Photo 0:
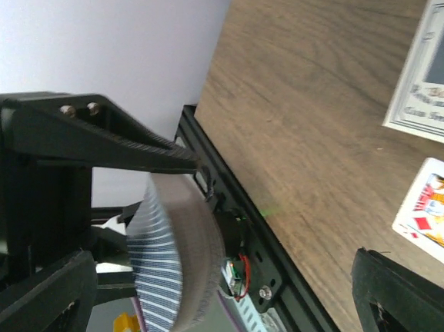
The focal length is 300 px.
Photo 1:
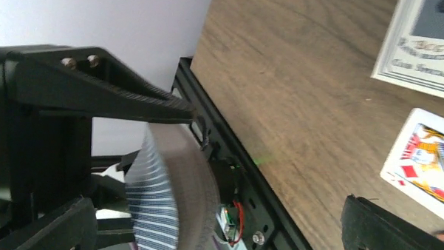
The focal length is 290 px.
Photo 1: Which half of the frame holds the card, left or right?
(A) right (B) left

A

